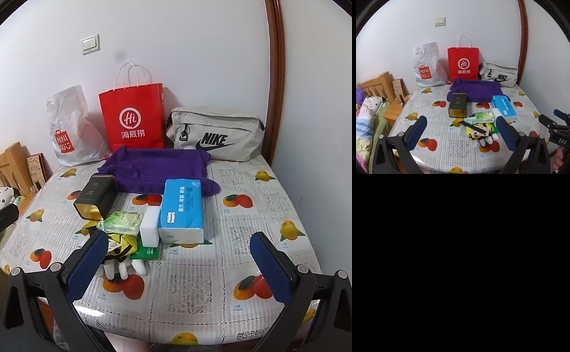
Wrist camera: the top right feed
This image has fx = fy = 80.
Pick the nearer of the white Miniso bag at (426, 66) and the grey Nike bag at (499, 76).
white Miniso bag
quick check: the red paper bag at (463, 64) or the green wet-wipe pack at (485, 117) closer to cam?
green wet-wipe pack
How wide do my fingers need to spread to hold the dark tea tin at (457, 105)? Answer in cm. Number only.
7.8
Which sits in front relative to the camera, the dark tea tin at (457, 105) or the purple towel at (476, 91)?
dark tea tin
What's the end-to-end length of the dark tea tin at (457, 105)? Answer in cm. Number only.
13.2
